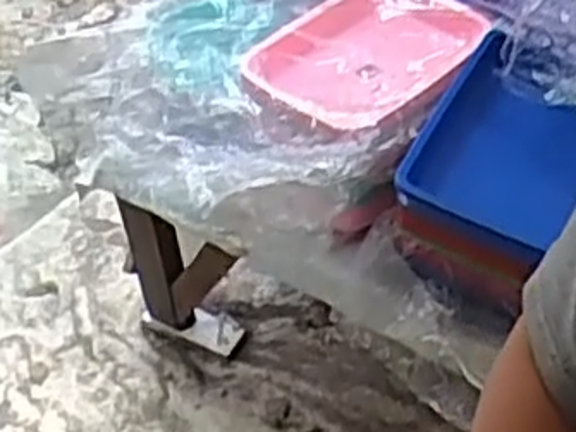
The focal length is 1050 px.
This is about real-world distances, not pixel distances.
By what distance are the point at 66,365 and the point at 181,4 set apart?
0.638 metres

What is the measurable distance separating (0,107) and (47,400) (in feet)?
2.359

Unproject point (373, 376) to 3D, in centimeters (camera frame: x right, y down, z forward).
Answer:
(13.9, 25.8, 169.7)

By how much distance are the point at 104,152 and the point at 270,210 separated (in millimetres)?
275

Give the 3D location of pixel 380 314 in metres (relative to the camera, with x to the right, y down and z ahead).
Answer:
(0.112, 0.118, 1.269)

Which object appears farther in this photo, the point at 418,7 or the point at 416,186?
the point at 418,7

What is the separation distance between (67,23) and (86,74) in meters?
1.057

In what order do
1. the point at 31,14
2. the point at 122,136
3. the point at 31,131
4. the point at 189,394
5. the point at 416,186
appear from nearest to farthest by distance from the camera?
the point at 416,186
the point at 122,136
the point at 189,394
the point at 31,131
the point at 31,14

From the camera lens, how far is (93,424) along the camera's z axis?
1669 mm

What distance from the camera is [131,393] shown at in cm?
170.2

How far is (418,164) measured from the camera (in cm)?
115.4

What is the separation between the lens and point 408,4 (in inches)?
54.47

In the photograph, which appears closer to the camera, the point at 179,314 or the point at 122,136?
the point at 122,136

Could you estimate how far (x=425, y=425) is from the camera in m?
1.621

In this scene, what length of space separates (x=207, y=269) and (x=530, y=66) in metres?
0.645

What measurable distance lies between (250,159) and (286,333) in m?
0.594

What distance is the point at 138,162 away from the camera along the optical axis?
1325 millimetres

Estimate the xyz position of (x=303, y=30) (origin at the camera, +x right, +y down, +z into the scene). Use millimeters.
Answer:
(20, -242, 1364)

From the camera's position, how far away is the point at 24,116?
6.897 ft

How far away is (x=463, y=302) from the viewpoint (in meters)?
1.254

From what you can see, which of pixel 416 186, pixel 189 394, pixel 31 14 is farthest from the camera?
pixel 31 14

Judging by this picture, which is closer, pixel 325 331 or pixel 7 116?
pixel 325 331

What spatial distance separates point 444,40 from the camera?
1336 mm
